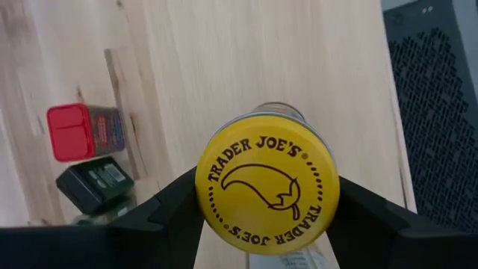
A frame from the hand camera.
Input: Looking at this wrist-camera photo, should the end effector go up or down to be pointed right at the yellow lid?
Output: up
